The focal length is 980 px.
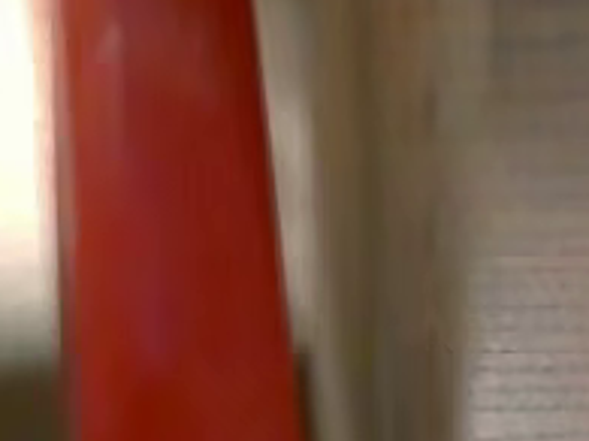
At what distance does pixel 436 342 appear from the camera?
0.296 feet

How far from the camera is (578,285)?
7.38 inches

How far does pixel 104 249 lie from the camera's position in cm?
8.3

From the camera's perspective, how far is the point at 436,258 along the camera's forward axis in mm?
89

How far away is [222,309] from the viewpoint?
0.08 metres

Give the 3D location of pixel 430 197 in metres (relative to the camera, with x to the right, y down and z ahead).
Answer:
(0.012, -0.002, 0.090)

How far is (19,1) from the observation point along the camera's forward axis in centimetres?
17.3

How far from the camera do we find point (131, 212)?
0.08m

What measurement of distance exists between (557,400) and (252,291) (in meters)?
0.12

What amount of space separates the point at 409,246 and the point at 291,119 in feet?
0.27

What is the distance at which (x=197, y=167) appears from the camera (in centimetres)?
8.5

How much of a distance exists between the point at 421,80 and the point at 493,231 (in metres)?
0.10

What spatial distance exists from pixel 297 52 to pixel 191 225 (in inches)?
3.83

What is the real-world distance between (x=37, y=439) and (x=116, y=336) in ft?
0.37

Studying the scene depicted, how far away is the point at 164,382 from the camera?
0.08 m

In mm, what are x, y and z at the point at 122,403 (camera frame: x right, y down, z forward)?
(-15, 15, 82)

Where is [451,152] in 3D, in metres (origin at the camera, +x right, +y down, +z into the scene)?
(0.013, -0.006, 0.087)
